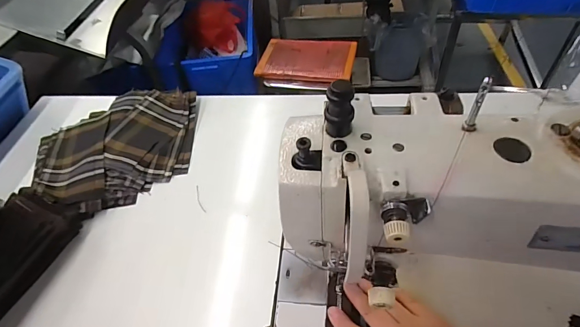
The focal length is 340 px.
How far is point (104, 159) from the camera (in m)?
0.544
